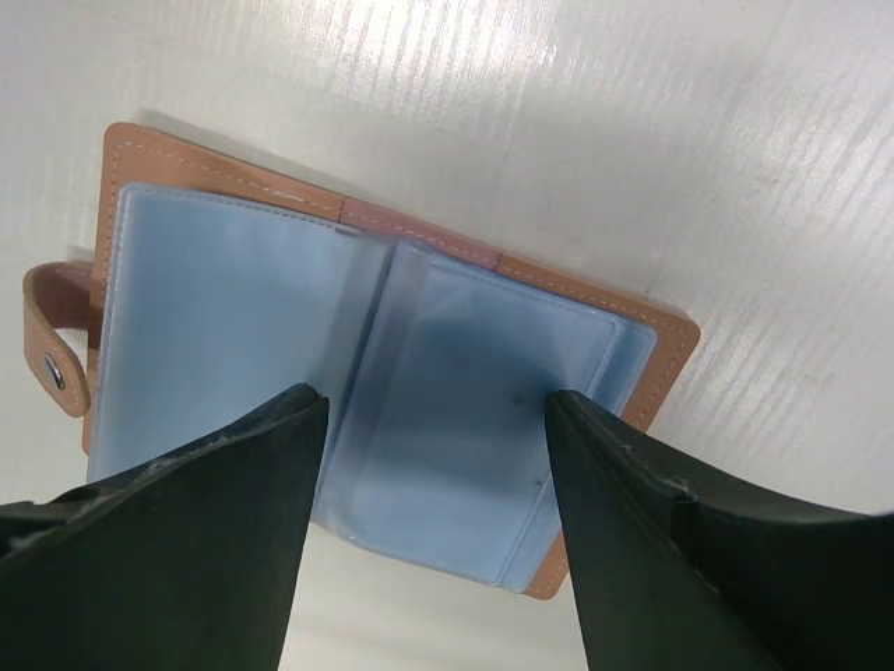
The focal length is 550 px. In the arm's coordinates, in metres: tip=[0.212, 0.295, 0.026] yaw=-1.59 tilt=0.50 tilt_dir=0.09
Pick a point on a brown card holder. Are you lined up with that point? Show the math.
Brown card holder: at (63, 292)
Spot straight below the gripper: (434, 400)
Gap right in the image ≈ -0.102 m
Gap up in the image ≈ 0.027 m
Image right, in the arm's axes = (cos(yaw), sin(yaw)) = (cos(-1.59), sin(-1.59)) = (-0.019, -1.000)
Image up, in the arm's axes = (-sin(yaw), cos(yaw)) = (1.000, -0.019)
Move = gap right * image right + gap up * image up = -0.102 * (-0.019, -1.000) + 0.027 * (1.000, -0.019) = (0.029, 0.101) m
New position = tip + move = (0.212, 0.295) + (0.029, 0.101) = (0.241, 0.396) m
Distance to move = sqrt(0.029^2 + 0.101^2) = 0.105 m
Lined up (within 0.02 m)? 0.105 >= 0.02, so no
